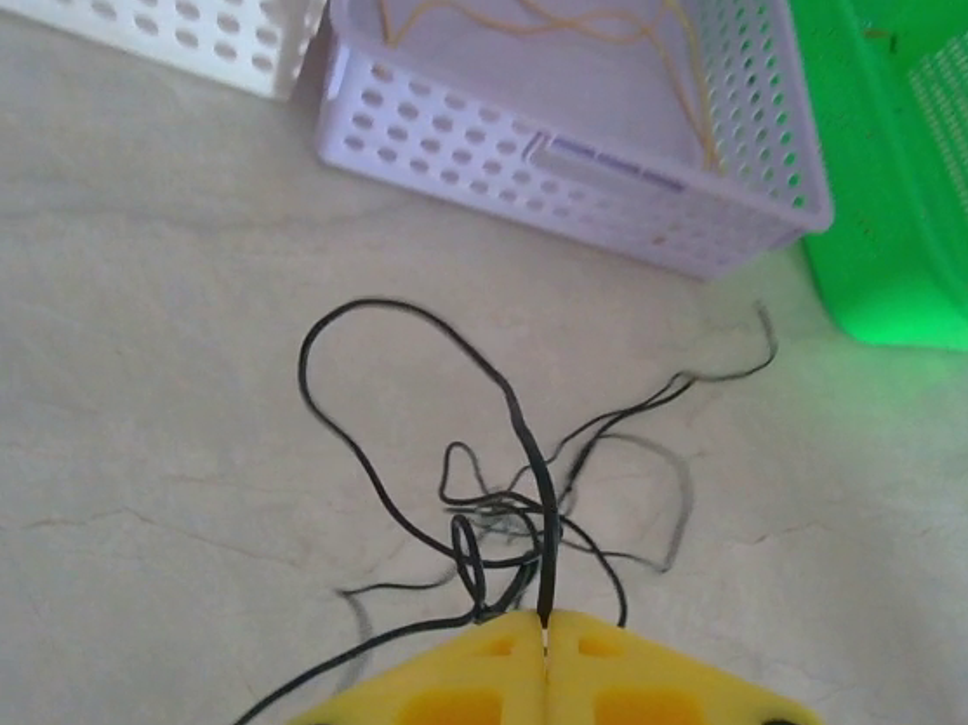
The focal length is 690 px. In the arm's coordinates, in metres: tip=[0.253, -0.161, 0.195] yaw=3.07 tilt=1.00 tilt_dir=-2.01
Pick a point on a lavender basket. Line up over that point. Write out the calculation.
Lavender basket: pixel (569, 155)
Going straight down, the gripper lands at: (292, 691)
Gap right in the image ≈ 0.069 m
Gap up in the image ≈ 0.208 m
Image right, in the arm's axes = (cos(yaw), sin(yaw)) = (cos(3.07), sin(3.07)) = (-0.997, 0.072)
Image up, in the arm's axes = (-sin(yaw), cos(yaw)) = (-0.072, -0.997)
Move = gap right × image right + gap up × image up = 0.069 × (-0.997, 0.072) + 0.208 × (-0.072, -0.997) = (-0.084, -0.202) m
Target = tip + move = (0.253, -0.161) + (-0.084, -0.202) = (0.169, -0.363) m
Length of the move = √((-0.084)² + (-0.202)²) = 0.219 m
Lined up already (within 0.02 m)? 0.219 ≥ 0.02, so no
